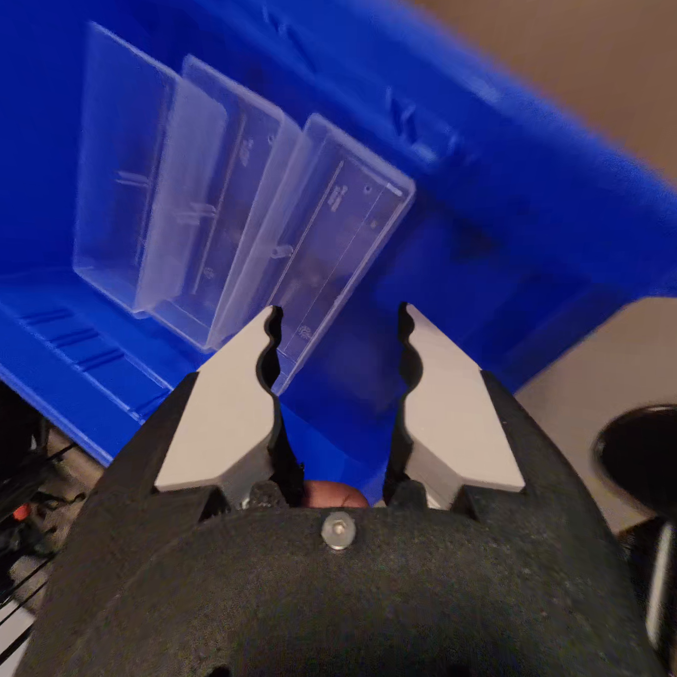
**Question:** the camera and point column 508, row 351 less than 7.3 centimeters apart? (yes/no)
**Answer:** No.

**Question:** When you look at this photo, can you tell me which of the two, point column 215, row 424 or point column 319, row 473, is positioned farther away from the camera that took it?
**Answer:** Point column 319, row 473.

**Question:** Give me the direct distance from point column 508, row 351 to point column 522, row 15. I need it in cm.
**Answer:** 14.5 centimeters.

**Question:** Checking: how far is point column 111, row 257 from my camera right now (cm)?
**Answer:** 21.3 centimeters.

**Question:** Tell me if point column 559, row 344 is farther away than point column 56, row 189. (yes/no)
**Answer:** No.

